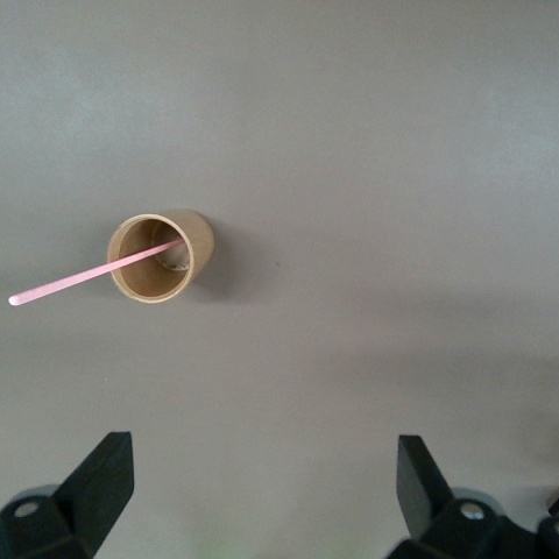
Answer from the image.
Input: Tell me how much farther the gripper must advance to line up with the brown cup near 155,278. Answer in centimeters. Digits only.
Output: 32.0
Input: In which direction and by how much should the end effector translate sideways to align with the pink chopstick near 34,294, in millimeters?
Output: left 179
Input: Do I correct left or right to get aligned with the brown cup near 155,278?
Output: left
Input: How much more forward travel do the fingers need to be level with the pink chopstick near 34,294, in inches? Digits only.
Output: 6.5
